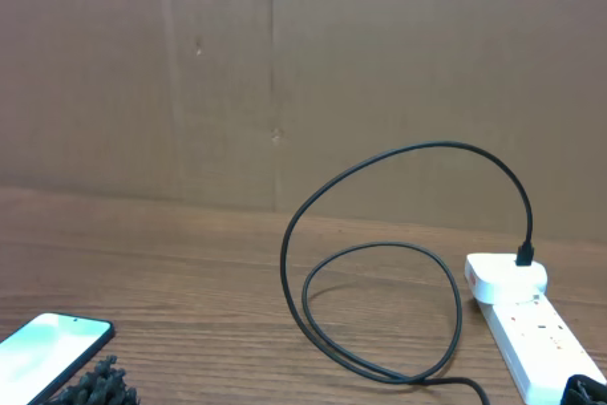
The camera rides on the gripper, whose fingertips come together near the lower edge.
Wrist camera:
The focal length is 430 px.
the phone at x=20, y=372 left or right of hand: left
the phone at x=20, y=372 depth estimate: 323 mm
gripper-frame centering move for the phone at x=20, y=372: left: 252 mm / down: 156 mm
